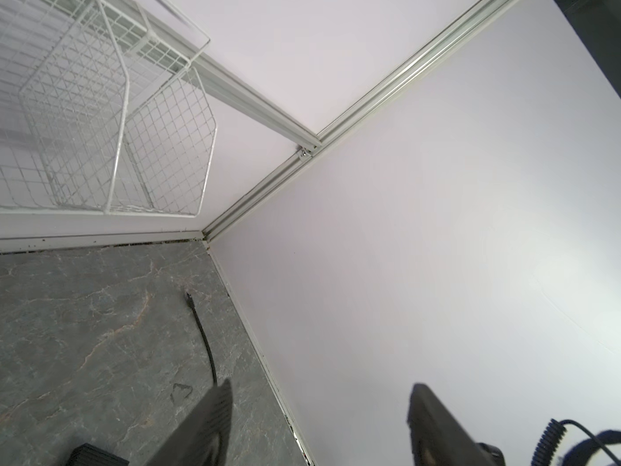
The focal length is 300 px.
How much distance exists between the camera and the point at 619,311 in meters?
0.58

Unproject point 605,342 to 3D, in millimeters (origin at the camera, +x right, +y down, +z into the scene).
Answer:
(588, 204, 586)

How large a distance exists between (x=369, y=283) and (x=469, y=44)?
1.801 ft

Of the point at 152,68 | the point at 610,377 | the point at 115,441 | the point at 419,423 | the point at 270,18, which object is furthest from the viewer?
the point at 610,377

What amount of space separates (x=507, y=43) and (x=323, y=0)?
1.504ft

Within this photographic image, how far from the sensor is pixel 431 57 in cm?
66.2

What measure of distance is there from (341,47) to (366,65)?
11.0 cm

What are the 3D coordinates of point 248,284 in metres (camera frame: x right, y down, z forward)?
(-0.175, 0.137, 0.854)

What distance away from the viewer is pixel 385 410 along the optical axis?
2.412 ft

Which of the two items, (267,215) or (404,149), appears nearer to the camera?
(404,149)

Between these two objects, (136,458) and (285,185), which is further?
(285,185)

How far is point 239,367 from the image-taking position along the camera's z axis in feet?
2.31

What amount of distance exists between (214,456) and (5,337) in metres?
0.49

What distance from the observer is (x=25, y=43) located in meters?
0.28

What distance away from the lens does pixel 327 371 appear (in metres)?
0.78

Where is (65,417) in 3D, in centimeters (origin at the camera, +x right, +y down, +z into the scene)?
(-33.0, 23.3, 40.7)

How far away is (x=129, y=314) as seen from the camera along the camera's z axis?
554mm

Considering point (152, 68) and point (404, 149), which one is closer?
point (152, 68)

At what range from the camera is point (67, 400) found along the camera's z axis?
41.9cm

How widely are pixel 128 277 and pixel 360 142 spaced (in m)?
0.58

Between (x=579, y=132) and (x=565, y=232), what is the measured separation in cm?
18.6

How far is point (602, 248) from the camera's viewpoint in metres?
0.58

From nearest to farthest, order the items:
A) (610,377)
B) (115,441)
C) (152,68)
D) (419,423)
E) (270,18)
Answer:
(419,423) → (152,68) → (270,18) → (115,441) → (610,377)
